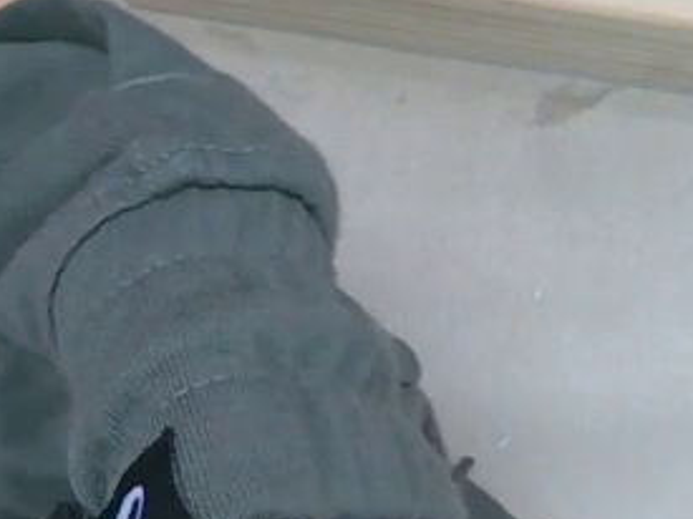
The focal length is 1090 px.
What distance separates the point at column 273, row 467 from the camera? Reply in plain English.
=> The point at column 273, row 467 appears at a camera distance of 4.7 in.
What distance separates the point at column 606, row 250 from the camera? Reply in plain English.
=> The point at column 606, row 250 appears at a camera distance of 17.1 in.
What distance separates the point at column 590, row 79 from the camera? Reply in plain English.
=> The point at column 590, row 79 appears at a camera distance of 17.6 in.
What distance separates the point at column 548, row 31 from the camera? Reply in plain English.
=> The point at column 548, row 31 appears at a camera distance of 16.1 in.
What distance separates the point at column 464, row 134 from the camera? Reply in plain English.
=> The point at column 464, row 134 appears at a camera distance of 17.1 in.
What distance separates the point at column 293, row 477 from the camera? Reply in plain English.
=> The point at column 293, row 477 appears at a camera distance of 4.7 in.
